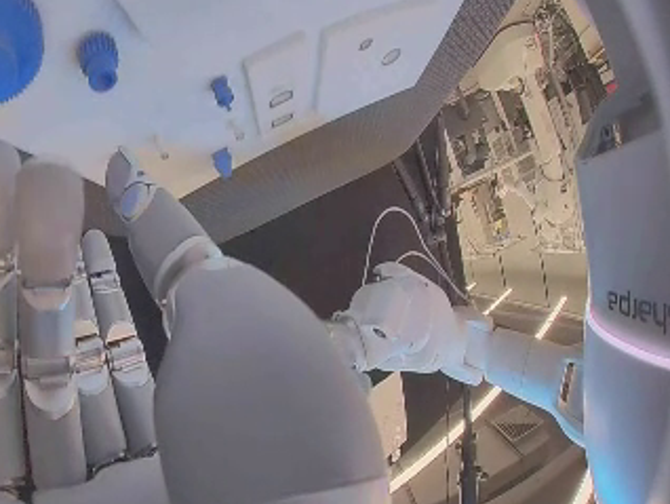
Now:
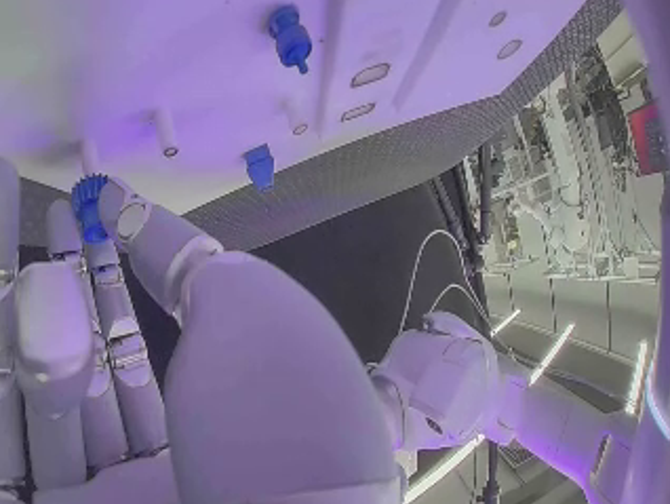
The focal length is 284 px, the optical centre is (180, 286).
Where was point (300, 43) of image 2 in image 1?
[226, 95]
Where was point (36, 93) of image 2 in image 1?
[95, 128]
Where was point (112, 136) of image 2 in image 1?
[130, 149]
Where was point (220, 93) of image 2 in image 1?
[190, 122]
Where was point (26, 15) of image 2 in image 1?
[97, 95]
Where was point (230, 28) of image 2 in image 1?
[191, 91]
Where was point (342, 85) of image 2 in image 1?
[264, 108]
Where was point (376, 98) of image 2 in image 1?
[292, 110]
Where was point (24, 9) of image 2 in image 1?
[97, 93]
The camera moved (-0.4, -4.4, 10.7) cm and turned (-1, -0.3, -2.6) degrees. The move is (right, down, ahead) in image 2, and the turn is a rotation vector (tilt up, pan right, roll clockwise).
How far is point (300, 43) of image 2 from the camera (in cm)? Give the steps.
Same point in image 1: (226, 95)
Lens distortion: too large to triangulate
Estimated depth ≈ 8.6 cm
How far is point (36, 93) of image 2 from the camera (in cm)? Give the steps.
Same point in image 1: (95, 128)
Lens distortion: too large to triangulate
Estimated depth ≈ 9.2 cm
